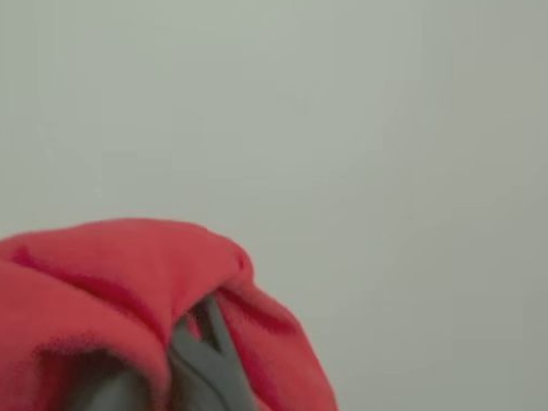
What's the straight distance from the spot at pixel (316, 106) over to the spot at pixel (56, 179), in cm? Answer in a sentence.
A string stretched from the spot at pixel (316, 106) to the spot at pixel (56, 179) would measure 33.8 cm.
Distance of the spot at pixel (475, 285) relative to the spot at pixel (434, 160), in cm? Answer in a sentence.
Between the spot at pixel (434, 160) and the spot at pixel (475, 285), the distance is 24.3 cm.
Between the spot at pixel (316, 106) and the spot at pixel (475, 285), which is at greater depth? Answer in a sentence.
Measured from the camera, the farther of the spot at pixel (316, 106) and the spot at pixel (475, 285) is the spot at pixel (475, 285).
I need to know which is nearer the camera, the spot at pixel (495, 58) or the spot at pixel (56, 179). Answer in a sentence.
Of the two, the spot at pixel (495, 58) and the spot at pixel (56, 179), the one nearest the camera is the spot at pixel (56, 179).
